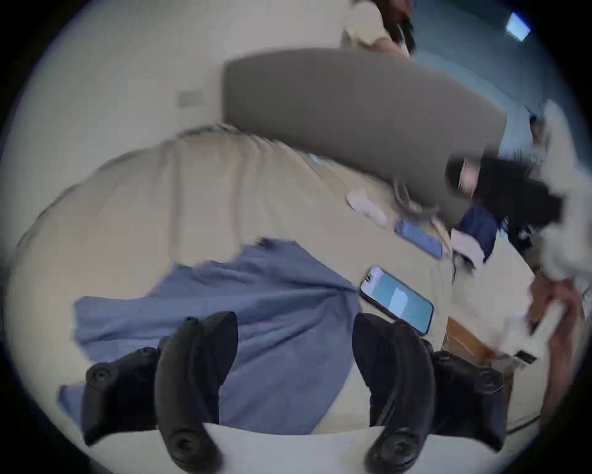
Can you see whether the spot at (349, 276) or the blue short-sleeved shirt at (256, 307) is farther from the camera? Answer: The spot at (349, 276).
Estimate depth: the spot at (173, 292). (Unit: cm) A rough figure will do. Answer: About 22 cm.
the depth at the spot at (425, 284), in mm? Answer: About 311 mm.
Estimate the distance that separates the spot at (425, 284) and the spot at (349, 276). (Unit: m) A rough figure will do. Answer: About 0.19 m.
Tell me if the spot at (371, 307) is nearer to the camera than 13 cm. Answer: No.
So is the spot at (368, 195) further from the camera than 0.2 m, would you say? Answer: Yes.
